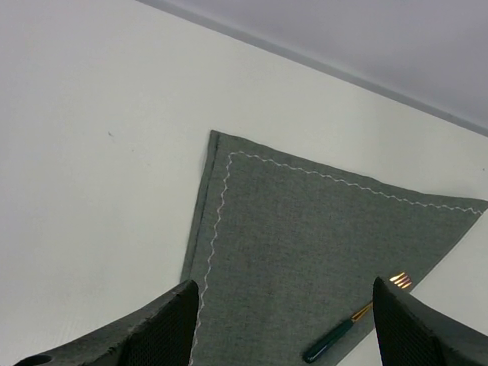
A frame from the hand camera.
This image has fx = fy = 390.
For alignment with the napkin seen at 292,242, what lateral step should the arm take? Tell me briefly.
Answer: Looks like 1.0 cm right.
What's the horizontal offset of the fork seen at 353,321 from the tool tip in this view? Answer in a sentence.
Answer: My estimate is 9.1 cm right.
How far does the hand need to go straight ahead to be even with the fork seen at 353,321? Tell me briefly.
Answer: 16.2 cm along the approach axis.
